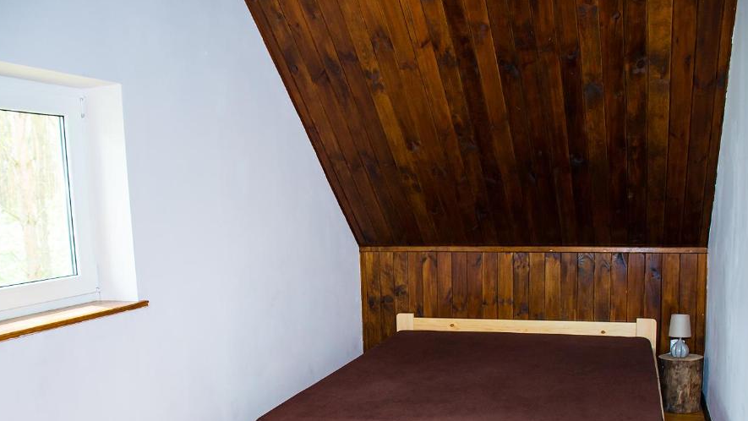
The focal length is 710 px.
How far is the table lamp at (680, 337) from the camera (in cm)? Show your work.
Edge pixels: (679, 313), (679, 358)
True size ≈ 24.6 cm
Apparent size = 358 − 313 = 45 px
Distance from the camera = focal length × true size ÷ apparent size = 710 × 24.6 ÷ 45 = 388.1 cm
